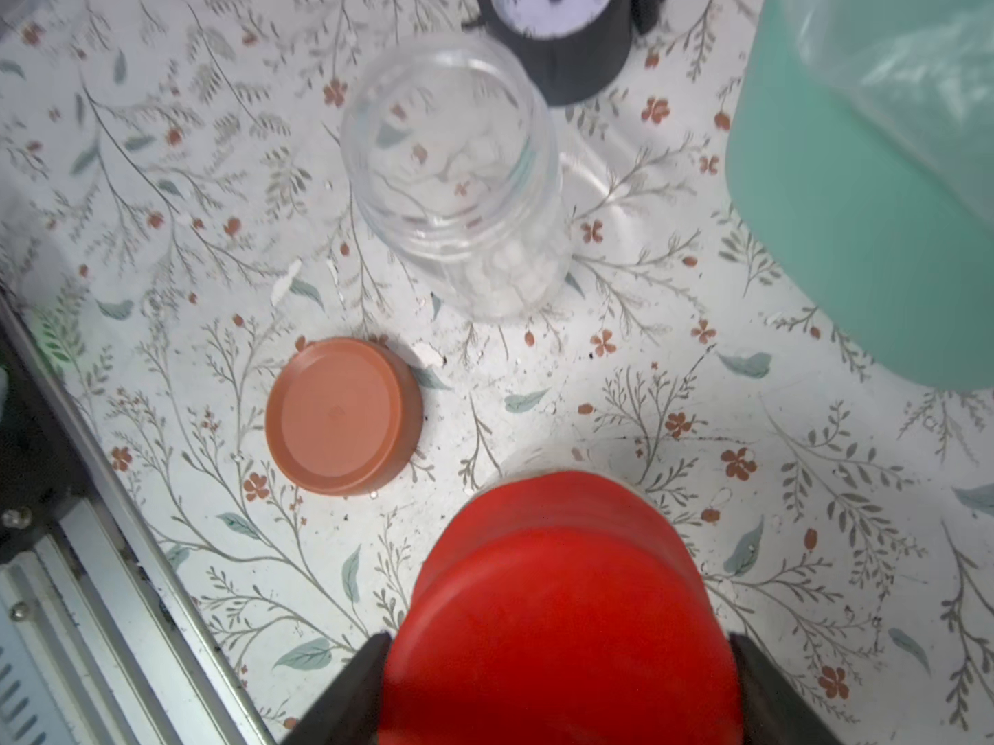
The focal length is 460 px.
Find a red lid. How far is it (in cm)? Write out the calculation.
Location: (562, 683)
Opposite edges: (392, 647), (728, 647)
Size in the image = 728 - 392 = 336 px
True size ≈ 5.9 cm
Distance from the camera = focal length × true size / size in the image = 460 × 5.9 / 336 = 8.1 cm
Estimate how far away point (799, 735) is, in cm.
6.9
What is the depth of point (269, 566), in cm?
26.3
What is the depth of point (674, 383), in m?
0.252
